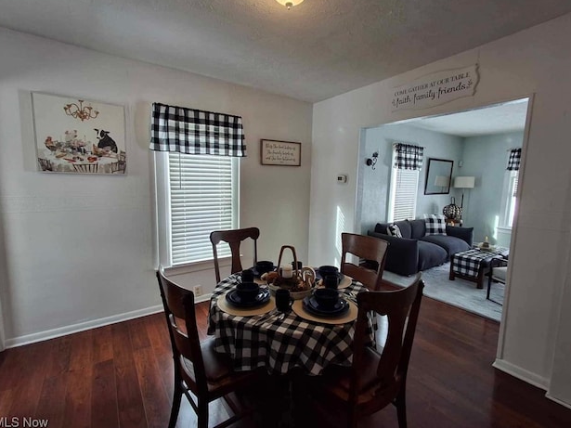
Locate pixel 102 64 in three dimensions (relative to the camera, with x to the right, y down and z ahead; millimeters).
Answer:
(-1592, -1303, 2390)

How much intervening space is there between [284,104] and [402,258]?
276 centimetres

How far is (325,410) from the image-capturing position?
5.55 ft

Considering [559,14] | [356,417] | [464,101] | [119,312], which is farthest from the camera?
[119,312]

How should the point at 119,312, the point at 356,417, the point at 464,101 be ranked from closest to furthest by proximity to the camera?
the point at 356,417 < the point at 464,101 < the point at 119,312

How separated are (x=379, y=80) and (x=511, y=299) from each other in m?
2.31

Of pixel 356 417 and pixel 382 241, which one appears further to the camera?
pixel 382 241

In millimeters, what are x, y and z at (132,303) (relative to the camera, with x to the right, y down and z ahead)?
(-1528, 889, 2749)

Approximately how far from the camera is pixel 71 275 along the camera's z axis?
2442 millimetres

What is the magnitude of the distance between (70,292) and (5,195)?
3.08 ft

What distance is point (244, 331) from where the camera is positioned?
4.26 feet

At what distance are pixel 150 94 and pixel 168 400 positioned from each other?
256 cm

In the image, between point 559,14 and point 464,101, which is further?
point 464,101

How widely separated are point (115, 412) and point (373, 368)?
156 cm

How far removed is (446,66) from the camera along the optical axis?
7.59 ft

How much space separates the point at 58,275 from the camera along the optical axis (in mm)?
2390

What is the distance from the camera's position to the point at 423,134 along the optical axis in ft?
17.5

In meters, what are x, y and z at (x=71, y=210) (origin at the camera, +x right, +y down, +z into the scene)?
(-1.85, -0.03, 2.39)

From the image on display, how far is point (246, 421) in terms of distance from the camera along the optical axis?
1.62 meters

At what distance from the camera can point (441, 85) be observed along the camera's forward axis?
7.73 feet

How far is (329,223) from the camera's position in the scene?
3.67m

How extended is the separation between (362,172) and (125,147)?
8.31 feet

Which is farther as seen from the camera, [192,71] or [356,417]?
[192,71]
